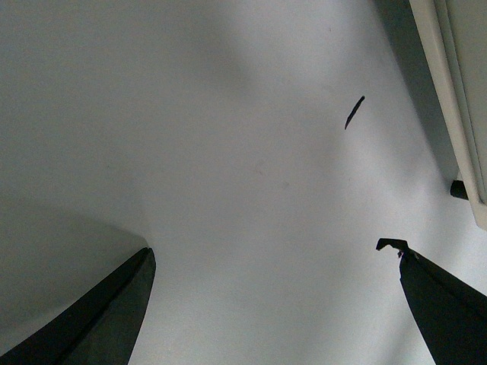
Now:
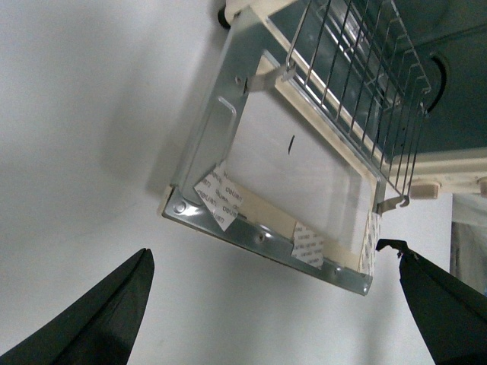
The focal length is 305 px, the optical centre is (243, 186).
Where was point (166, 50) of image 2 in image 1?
out of view
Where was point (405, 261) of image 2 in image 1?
on the gripper
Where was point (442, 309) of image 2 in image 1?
on the gripper
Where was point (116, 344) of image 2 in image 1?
on the gripper
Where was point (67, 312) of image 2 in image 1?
on the gripper
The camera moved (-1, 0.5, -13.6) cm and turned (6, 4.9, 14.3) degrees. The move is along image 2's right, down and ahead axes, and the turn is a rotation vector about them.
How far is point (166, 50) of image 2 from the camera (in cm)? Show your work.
Match in image 1: out of view, so can't triangulate
Estimated depth ≈ 21.0 cm
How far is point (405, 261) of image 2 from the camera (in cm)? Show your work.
Match in image 1: it moves with the camera, so can't triangulate
Estimated depth ≈ 9.7 cm
